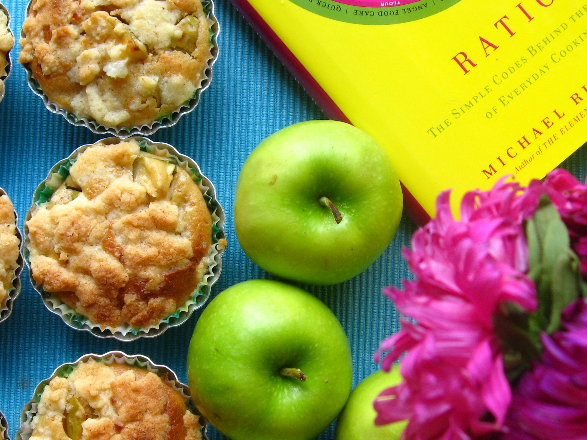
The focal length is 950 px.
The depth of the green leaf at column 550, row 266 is 28 centimetres.
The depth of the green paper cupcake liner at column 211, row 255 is 42 centimetres.
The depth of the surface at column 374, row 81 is 42 centimetres.
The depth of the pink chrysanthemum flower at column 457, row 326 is 27 centimetres.
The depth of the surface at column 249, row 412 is 38 centimetres.
